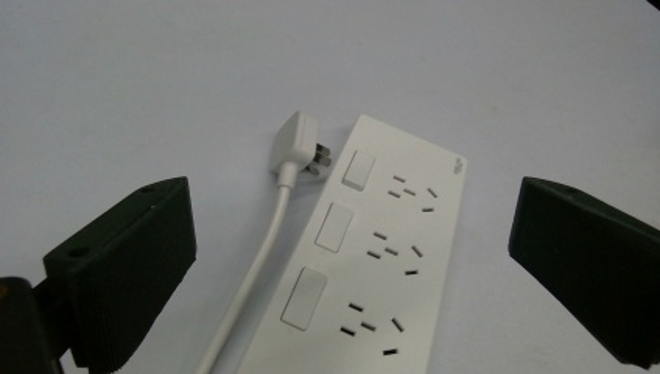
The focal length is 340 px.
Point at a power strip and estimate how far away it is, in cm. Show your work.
Pixel: (349, 320)
Endpoints: (299, 242), (439, 302)
Size in the image = √((439 − 299)² + (302 − 242)²) = 152 px
Physical size ≈ 8.4 cm
Distance from the camera = focal length × physical size / size in the image = 340 × 8.4 / 152 = 18.8 cm
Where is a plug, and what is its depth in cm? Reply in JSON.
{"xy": [299, 155], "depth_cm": 21.1}
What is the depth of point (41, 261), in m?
0.183
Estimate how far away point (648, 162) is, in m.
0.310
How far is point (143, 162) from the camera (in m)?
0.223
